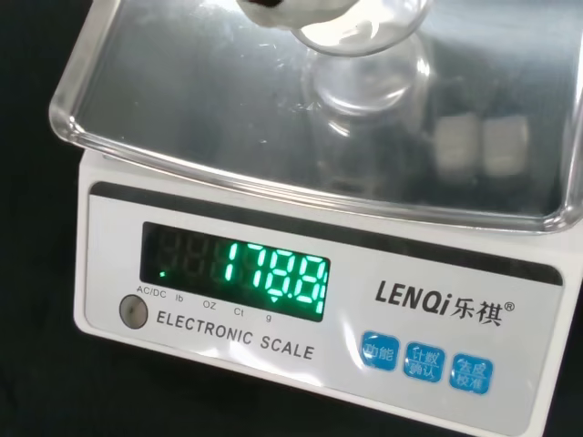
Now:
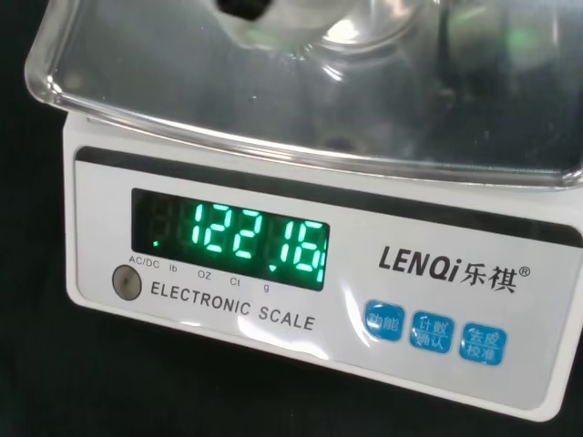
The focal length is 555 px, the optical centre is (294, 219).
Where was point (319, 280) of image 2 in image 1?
[318, 312]
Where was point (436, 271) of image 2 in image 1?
[429, 305]
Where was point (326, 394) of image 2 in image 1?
[322, 421]
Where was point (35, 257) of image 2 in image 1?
[41, 284]
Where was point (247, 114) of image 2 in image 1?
[256, 157]
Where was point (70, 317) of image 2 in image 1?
[73, 346]
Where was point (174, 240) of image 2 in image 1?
[181, 272]
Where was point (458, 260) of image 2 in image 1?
[449, 295]
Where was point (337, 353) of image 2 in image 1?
[334, 381]
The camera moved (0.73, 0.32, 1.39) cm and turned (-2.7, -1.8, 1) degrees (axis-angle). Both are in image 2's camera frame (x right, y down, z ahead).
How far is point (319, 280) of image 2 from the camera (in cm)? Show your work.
In image 1: (318, 312)
Lens distortion: small
Without the rotation = (318, 312) rotated by (2.7, 1.8, -1) degrees = (337, 285)
Disparity in x = 337 - 319 = 18 px
Pixels from centre = 337 - 294 = 43 px
Depth = (focal length × move right - pixels from centre × move ahead) / disparity = (555 × 0.73 - 43 × 1.39) / 18 = (405.15 - 59.77) / 18 = 345.38 / 18 = 19.2 cm
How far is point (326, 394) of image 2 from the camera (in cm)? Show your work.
In image 1: (322, 421)
Lens distortion: small
Without the rotation = (322, 421) rotated by (2.7, 1.8, -1) degrees = (342, 392)
Disparity in x = 342 - 326 = 16 px
Pixels from centre = 342 - 294 = 48 px
Depth = (focal length × move right - pixels from centre × move ahead) / disparity = (555 × 0.73 - 48 × 1.39) / 16 = (405.15 - 66.72) / 16 = 338.43 / 16 = 21.2 cm
